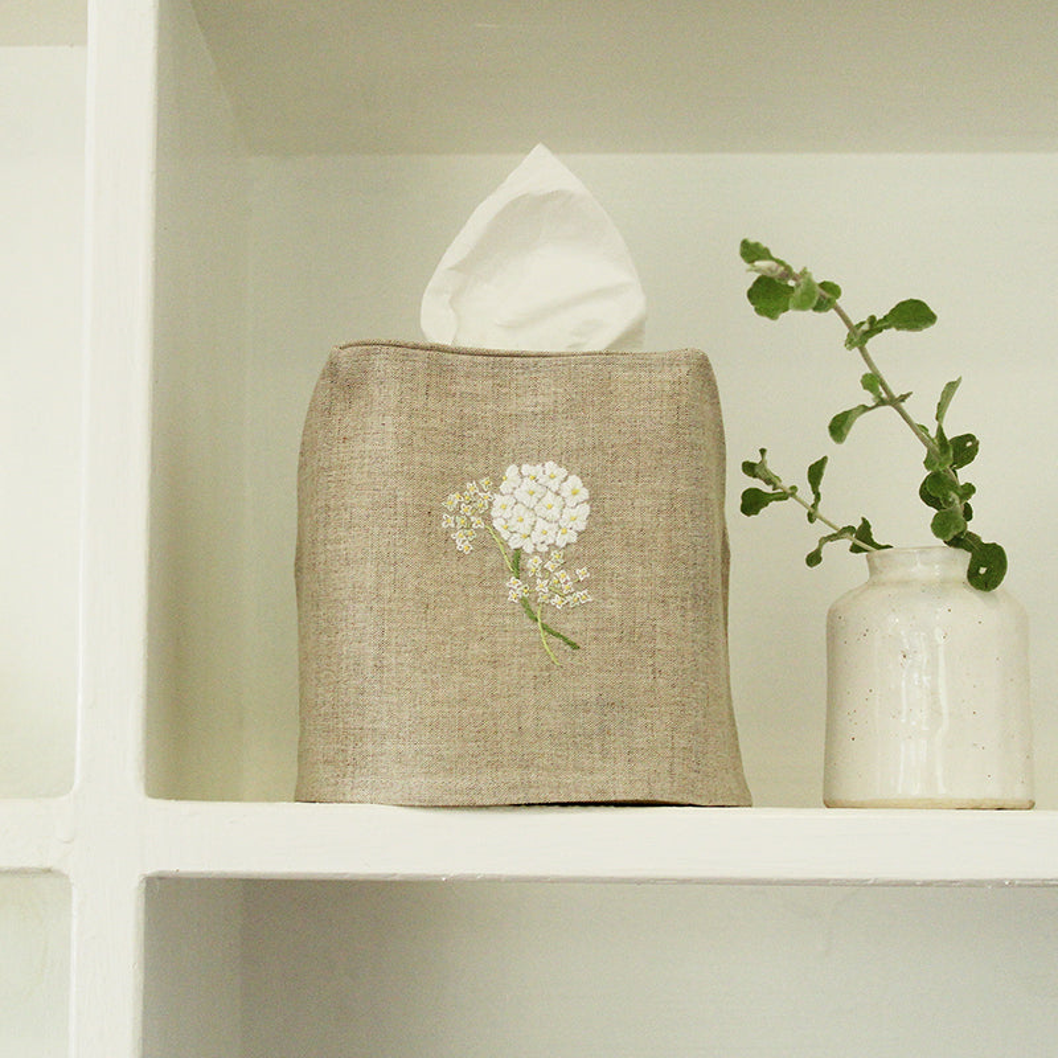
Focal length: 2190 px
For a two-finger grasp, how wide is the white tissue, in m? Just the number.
0.062
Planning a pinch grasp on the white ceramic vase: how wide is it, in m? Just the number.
0.059
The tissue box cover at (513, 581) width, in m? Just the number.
0.123
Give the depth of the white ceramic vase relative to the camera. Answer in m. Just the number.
0.651
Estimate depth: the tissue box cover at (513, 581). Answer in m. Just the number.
0.619
